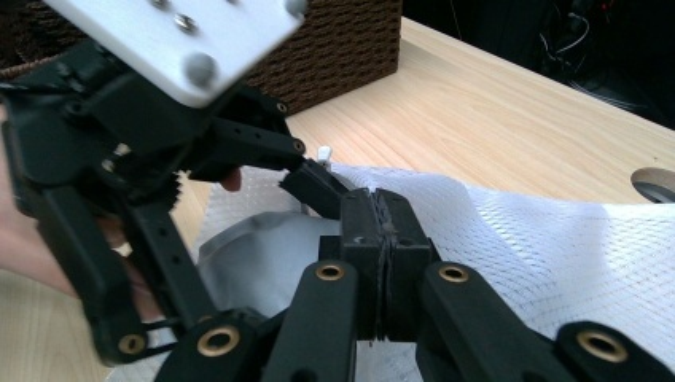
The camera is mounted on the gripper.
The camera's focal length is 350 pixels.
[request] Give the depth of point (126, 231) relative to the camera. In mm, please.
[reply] ~90 millimeters
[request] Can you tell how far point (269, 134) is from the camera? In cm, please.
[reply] ~16.1 centimeters
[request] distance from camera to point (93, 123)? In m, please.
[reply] ~0.084 meters
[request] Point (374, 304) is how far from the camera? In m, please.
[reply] ~0.099 meters
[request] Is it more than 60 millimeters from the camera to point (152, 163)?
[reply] yep
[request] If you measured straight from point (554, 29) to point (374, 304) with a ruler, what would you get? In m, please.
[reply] ~1.581 meters
